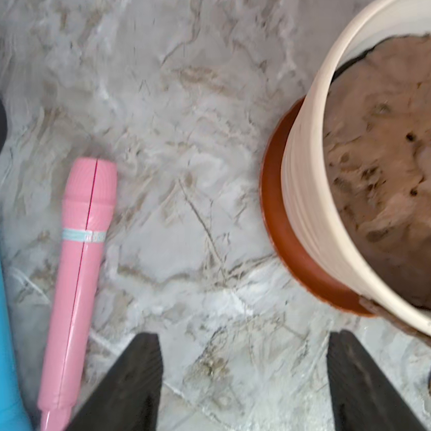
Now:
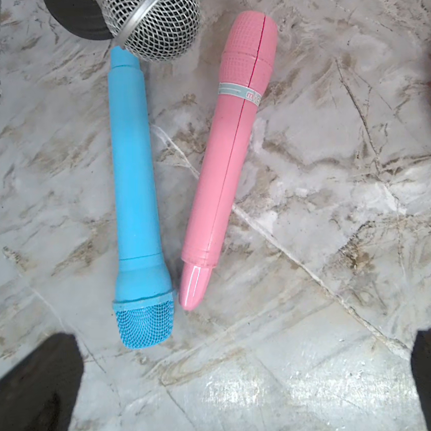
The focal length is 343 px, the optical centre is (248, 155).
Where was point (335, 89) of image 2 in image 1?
[180, 207]
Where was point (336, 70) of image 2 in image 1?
[180, 189]
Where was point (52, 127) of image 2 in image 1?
out of view
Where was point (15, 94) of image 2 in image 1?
out of view
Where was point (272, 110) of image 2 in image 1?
[124, 235]
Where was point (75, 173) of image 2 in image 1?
out of view
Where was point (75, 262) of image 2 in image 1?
out of view
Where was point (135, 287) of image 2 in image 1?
out of view
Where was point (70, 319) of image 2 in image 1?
out of view
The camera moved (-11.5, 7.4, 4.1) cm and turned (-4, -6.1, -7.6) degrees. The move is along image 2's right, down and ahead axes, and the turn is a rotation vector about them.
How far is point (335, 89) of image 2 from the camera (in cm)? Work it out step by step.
Same point in image 1: (180, 207)
Lens distortion: small, but non-square pixels can throw off triangulation
Depth by eye ≈ 31.4 cm
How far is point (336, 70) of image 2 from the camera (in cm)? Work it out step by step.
Same point in image 1: (180, 189)
Lens distortion: small, but non-square pixels can throw off triangulation
Depth by eye ≈ 31.6 cm
